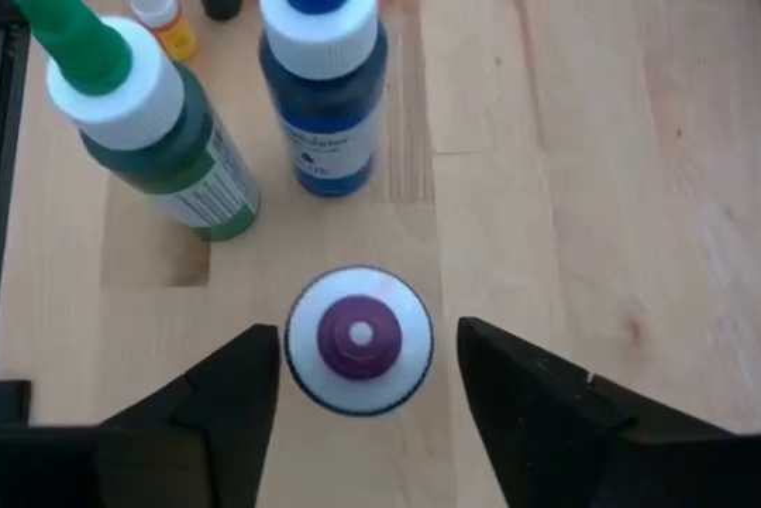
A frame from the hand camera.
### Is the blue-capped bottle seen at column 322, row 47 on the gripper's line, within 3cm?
No.

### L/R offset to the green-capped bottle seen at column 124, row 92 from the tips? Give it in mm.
Left 54mm.

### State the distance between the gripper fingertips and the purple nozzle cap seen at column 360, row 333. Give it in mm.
32mm.

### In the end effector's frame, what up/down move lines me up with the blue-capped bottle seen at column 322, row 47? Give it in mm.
Up 64mm.

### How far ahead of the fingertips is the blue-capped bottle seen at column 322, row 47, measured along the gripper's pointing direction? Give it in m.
0.018m.

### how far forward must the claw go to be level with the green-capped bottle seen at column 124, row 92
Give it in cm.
0.9cm.

